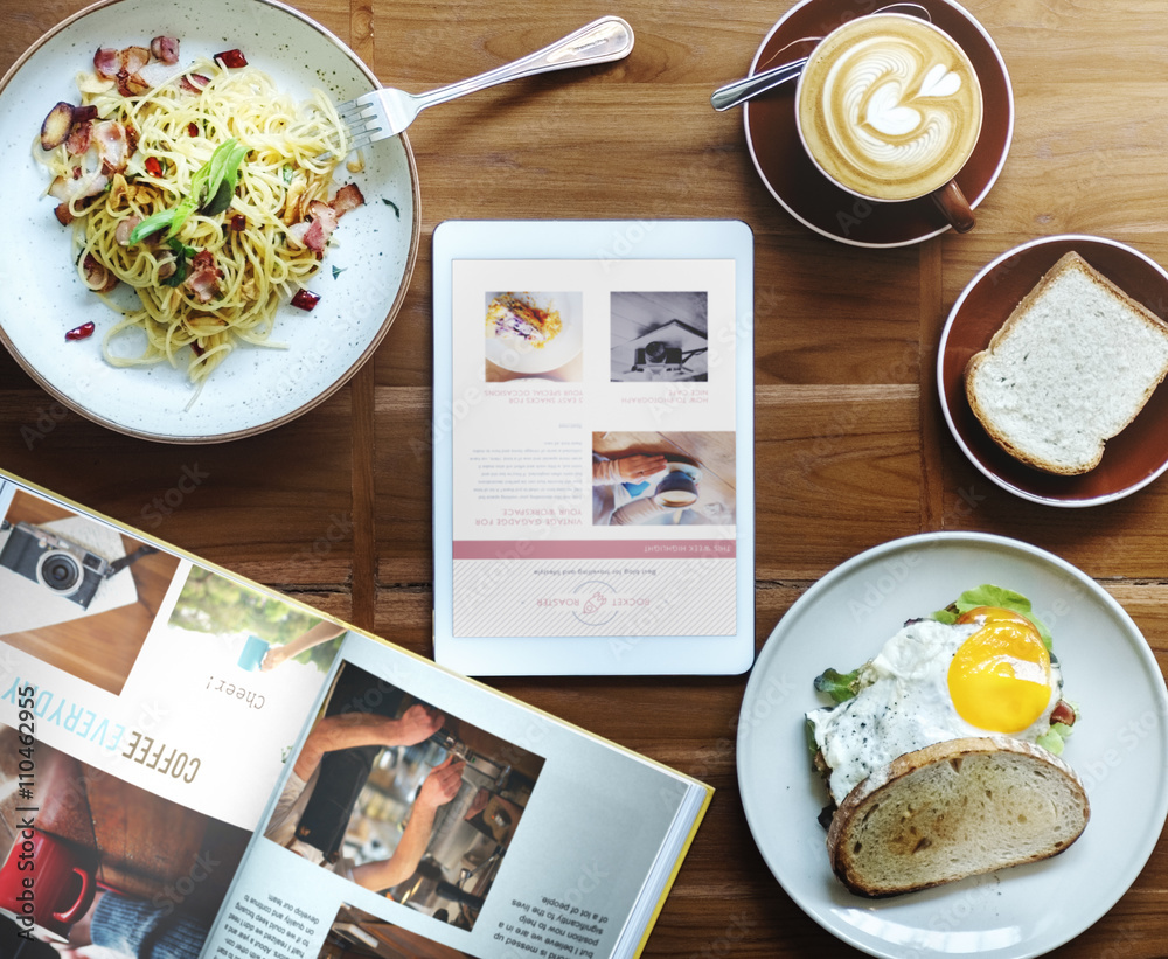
How far back from the lens is the digital tablet, in cm?
=> 64.8
How far away from the viewer does the slice of white bread at pixel [956, 815] sit, in cm?
=> 62.9
How far does the camera sit from the toast with fried egg at pixel [949, 750], in cm?
=> 60.9
Is the silver fork in excess of 100cm from the lens? True or false?
=> False.
distance from camera to the spaghetti pasta, in cm?
=> 59.2
distance camera pixel [1096, 446]
Measure in cm.
=> 63.2
If I'm looking through this camera, how far away is pixel [401, 499], in cm?
=> 64.8
